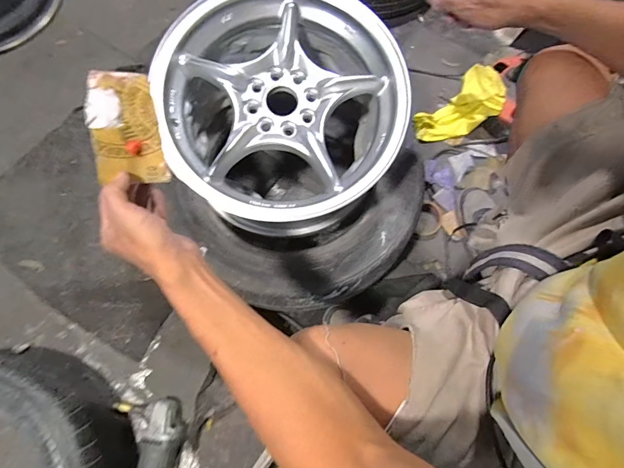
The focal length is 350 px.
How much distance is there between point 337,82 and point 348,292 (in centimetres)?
36.9

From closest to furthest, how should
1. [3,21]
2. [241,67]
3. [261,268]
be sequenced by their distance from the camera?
[241,67]
[261,268]
[3,21]

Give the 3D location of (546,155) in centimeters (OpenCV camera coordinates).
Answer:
(32.5, -10.9, 48.9)

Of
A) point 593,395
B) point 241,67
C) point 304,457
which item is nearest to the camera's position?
point 593,395

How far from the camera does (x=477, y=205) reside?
824 mm

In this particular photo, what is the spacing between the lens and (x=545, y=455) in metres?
0.24

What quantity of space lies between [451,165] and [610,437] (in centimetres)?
77.5

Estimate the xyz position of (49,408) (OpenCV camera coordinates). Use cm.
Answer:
(-44.6, 29.5, 59.7)

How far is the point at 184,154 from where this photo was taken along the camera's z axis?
0.55 meters

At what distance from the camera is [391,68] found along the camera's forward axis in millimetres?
578

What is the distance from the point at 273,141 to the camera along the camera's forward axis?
0.56 m

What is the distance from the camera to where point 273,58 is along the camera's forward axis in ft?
1.93

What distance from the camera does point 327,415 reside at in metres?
0.29

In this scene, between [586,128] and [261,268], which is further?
[261,268]

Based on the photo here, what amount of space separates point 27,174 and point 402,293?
96.3 centimetres

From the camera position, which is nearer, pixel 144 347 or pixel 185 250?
pixel 185 250

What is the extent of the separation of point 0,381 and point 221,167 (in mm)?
529

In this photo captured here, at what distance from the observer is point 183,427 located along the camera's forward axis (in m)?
0.70

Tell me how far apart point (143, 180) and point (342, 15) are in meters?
0.44

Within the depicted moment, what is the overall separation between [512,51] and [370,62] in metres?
0.60

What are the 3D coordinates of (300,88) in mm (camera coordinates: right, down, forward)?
(-19, -244, 593)

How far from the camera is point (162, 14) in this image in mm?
1010

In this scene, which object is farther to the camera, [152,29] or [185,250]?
[152,29]
